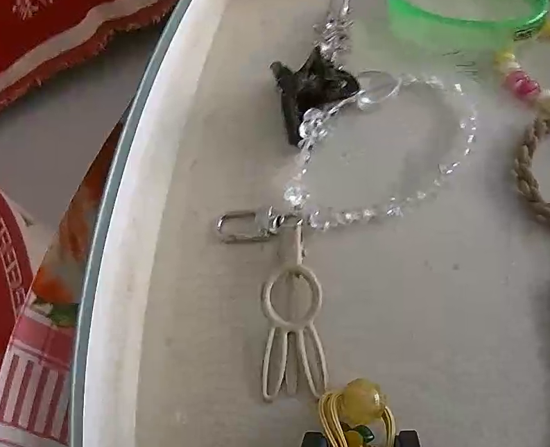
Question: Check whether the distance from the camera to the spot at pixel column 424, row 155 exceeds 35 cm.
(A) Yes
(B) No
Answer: B

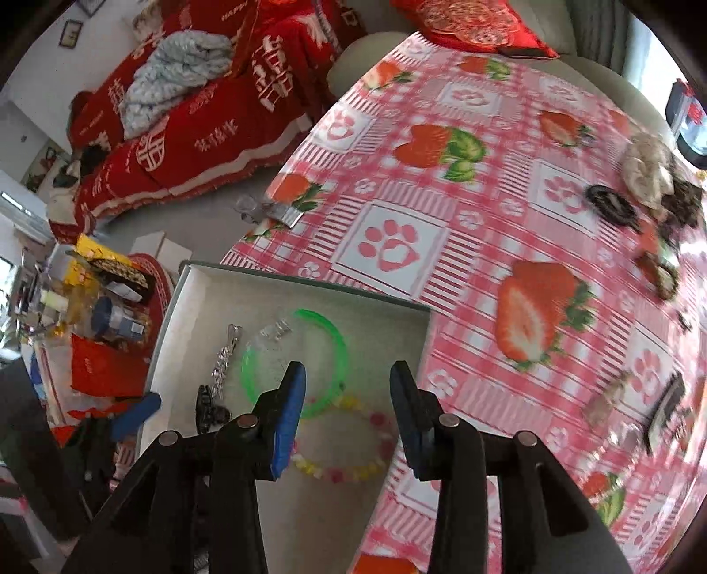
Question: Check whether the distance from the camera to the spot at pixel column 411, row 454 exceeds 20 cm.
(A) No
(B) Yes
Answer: A

